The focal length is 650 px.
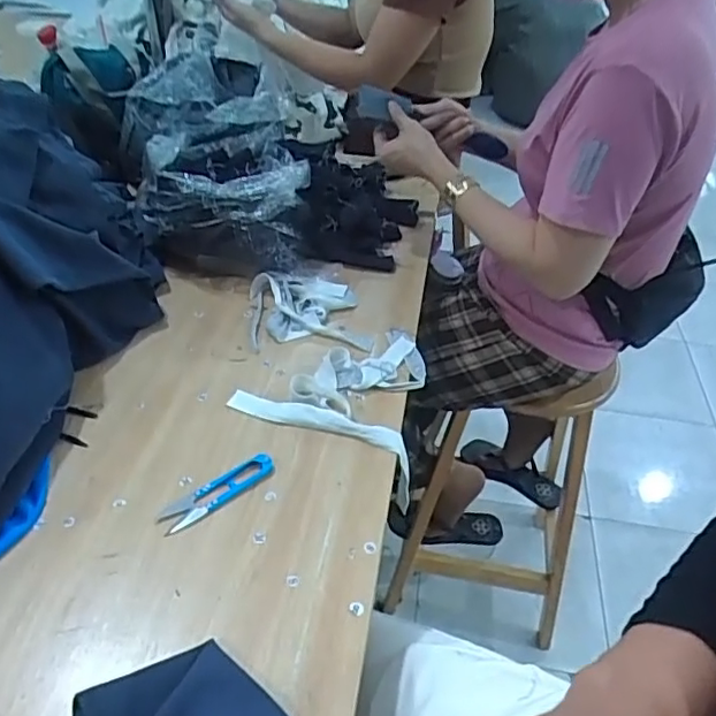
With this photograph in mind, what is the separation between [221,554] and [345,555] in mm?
111

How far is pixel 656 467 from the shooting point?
179.8 centimetres

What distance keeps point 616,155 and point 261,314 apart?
0.46 metres

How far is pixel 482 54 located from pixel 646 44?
692mm

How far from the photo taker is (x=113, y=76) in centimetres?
110.3

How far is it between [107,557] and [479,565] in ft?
2.85

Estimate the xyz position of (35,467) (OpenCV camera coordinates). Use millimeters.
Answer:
(-316, 107, 634)

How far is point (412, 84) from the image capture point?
1306mm

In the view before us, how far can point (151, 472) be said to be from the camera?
645 mm

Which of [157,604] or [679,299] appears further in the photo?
[679,299]

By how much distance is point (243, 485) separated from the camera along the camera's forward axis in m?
0.63

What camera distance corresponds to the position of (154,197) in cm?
83.1

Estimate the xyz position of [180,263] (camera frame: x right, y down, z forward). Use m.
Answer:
(-0.245, -0.131, 0.894)

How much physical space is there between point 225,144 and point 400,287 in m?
0.33

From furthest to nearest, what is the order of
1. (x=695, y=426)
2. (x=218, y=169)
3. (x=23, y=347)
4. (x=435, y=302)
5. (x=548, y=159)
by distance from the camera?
(x=695, y=426)
(x=435, y=302)
(x=218, y=169)
(x=548, y=159)
(x=23, y=347)

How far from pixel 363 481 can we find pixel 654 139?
0.47m

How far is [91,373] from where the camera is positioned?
0.74m

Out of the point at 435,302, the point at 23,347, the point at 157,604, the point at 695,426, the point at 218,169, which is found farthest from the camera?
the point at 695,426

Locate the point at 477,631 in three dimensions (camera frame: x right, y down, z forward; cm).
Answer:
(25.5, 58.6, 139.1)

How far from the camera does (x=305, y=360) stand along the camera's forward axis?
79.2 centimetres

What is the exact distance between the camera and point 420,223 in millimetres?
1063

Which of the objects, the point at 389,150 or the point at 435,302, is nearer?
the point at 389,150
